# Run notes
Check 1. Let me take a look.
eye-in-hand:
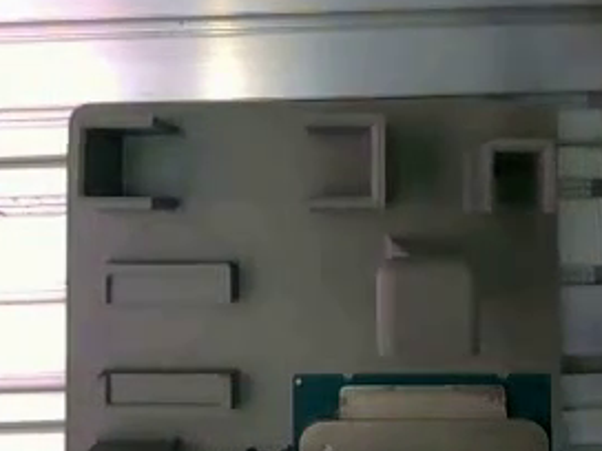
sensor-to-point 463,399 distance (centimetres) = 15
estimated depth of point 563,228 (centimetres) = 39
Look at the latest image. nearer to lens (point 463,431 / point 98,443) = point 463,431
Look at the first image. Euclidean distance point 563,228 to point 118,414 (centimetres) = 21
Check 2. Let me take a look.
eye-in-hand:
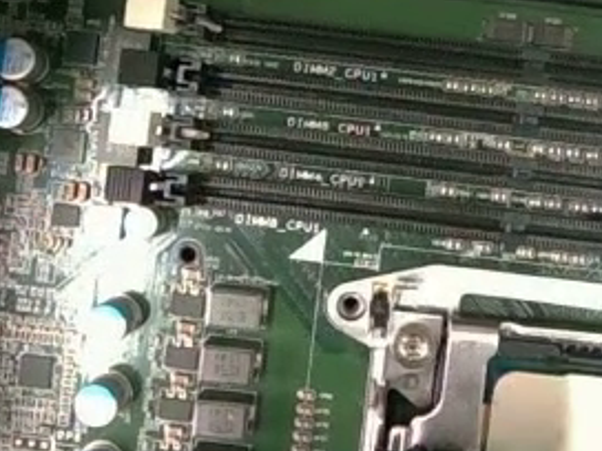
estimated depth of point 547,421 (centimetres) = 16
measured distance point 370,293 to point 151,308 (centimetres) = 4
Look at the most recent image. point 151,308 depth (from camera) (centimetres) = 18
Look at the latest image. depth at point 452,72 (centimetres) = 17
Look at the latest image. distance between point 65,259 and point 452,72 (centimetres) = 8
